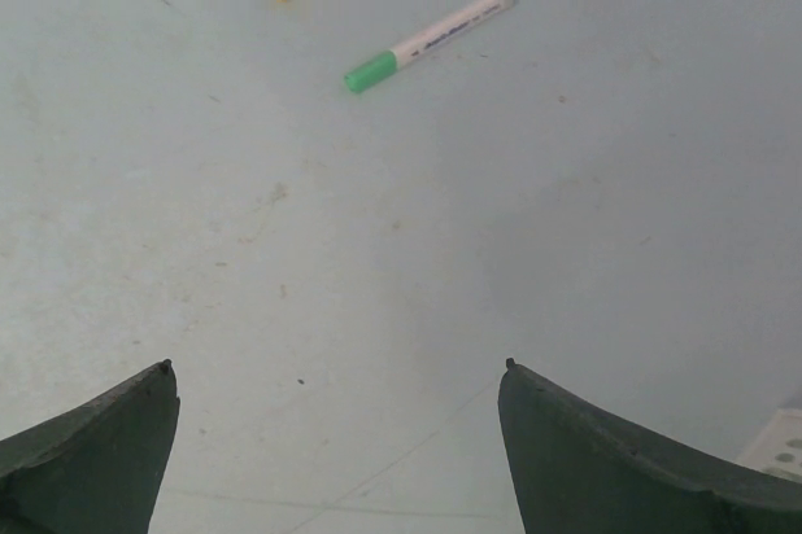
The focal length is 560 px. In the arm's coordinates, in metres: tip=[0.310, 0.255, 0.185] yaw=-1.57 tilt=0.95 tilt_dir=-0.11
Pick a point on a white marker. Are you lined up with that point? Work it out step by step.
White marker: pixel (409, 51)
Going straight down, the gripper lands at: (295, 355)
Offset right in the image ≈ 0.066 m
Offset up in the image ≈ 0.179 m
Image right, in the arm's axes = (cos(yaw), sin(yaw)) = (cos(-1.57), sin(-1.57)) = (0.001, -1.000)
Image up, in the arm's axes = (-sin(yaw), cos(yaw)) = (1.000, 0.001)
Move = offset right × image right + offset up × image up = 0.066 × (0.001, -1.000) + 0.179 × (1.000, 0.001) = (0.179, -0.066) m
New position = tip + move = (0.310, 0.255) + (0.179, -0.066) = (0.489, 0.189) m
Length of the move = √(0.179² + (-0.066)²) = 0.191 m
Lined up (within 0.02 m)? 0.191 ≥ 0.02, so no
